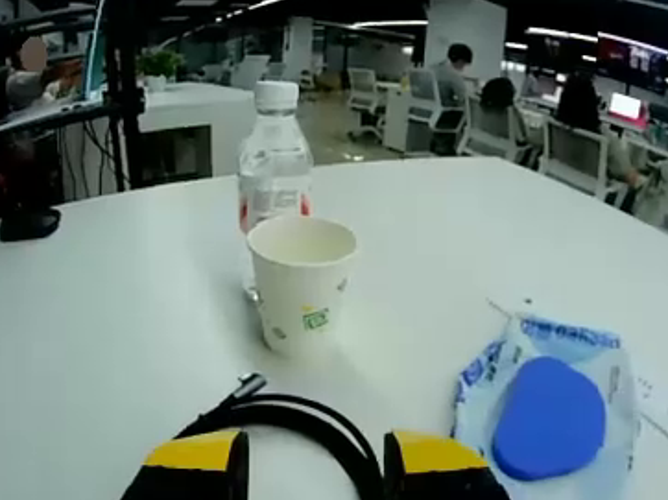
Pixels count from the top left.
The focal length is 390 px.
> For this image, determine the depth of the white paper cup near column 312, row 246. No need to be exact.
Roughly 0.28 m.
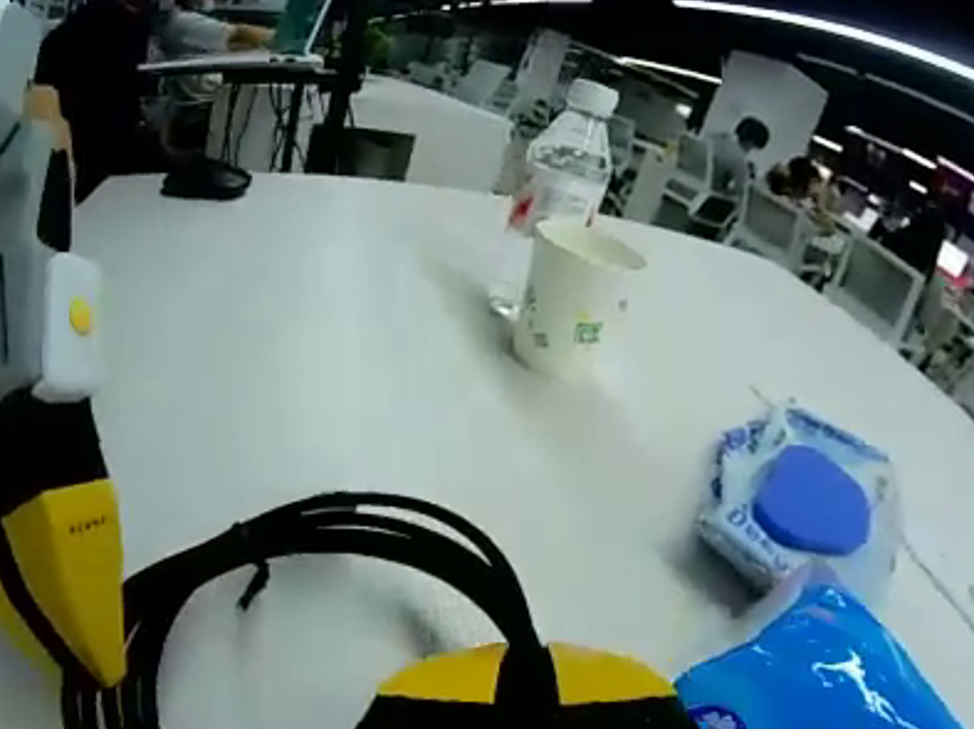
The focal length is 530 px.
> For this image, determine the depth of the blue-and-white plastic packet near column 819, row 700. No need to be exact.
Roughly 0.11 m.
